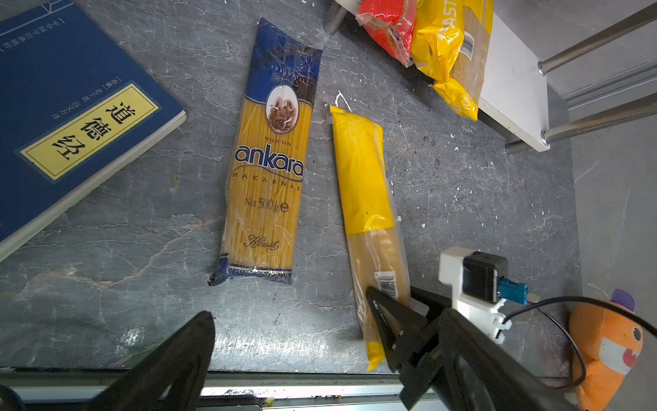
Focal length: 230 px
Operator: Aligning with the blue book. Lateral correction? Vertical correction in cm?
Robot: 19.8 centimeters to the left and 6.0 centimeters up
Operator: Before grasping the yellow bag at 452,23, should you move the gripper right? Return a boolean.
Robot: True
Operator: Distance, please: fingertips to the barcode bag at 375,241. (in cm)
Robot: About 20.0 centimeters
Operator: If the end effector travels 43 centimeters straight along where it's pointed, does it stop short of the yellow bag at 452,23? Return a boolean.
Robot: False
Operator: Teleop check: in the wrist view, should I jog up or down to line up with the yellow bag at 452,23, and how far in cm?
Robot: 13.4 centimeters up
Operator: From the fingertips, how far forward (along the gripper axis) is the blue book in cm?
Robot: About 14.1 centimeters
